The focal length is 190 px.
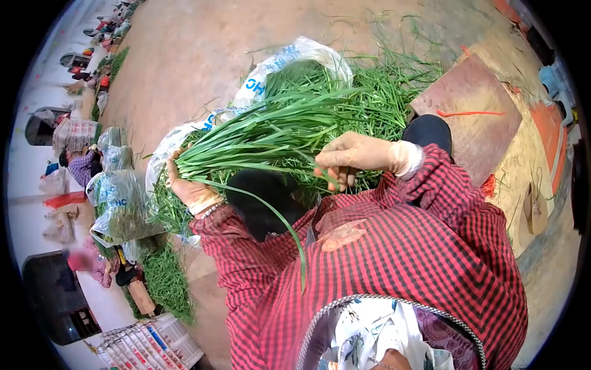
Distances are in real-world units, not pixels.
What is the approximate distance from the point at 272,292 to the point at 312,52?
2.601 ft

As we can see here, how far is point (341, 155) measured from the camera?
26.1 centimetres

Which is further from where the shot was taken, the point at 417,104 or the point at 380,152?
the point at 417,104

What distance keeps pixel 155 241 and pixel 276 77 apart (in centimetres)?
173.4

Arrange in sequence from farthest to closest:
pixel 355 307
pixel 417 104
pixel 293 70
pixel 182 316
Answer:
pixel 182 316
pixel 293 70
pixel 417 104
pixel 355 307

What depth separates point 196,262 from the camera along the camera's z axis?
1149 millimetres

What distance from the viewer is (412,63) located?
0.655 metres

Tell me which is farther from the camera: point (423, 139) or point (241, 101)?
point (241, 101)

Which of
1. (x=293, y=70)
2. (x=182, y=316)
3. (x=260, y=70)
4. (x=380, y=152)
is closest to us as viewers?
(x=380, y=152)

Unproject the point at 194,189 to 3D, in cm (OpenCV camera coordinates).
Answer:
(-19.2, 0.4, 31.4)

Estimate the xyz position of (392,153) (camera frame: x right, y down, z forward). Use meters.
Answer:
(0.135, -0.049, 0.242)

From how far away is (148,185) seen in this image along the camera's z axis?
653 mm

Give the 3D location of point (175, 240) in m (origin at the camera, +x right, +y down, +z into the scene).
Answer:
(-0.969, 0.418, 1.222)

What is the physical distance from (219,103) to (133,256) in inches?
61.06

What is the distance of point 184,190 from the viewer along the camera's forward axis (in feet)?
1.013

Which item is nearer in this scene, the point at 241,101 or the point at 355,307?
the point at 355,307

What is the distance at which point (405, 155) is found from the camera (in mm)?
236

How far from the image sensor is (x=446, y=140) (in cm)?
29.2

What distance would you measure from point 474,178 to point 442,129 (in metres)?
0.234

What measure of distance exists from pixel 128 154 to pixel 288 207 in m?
2.034

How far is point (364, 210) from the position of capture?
0.385 meters

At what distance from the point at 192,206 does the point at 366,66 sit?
0.906 meters

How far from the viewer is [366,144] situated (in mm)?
254
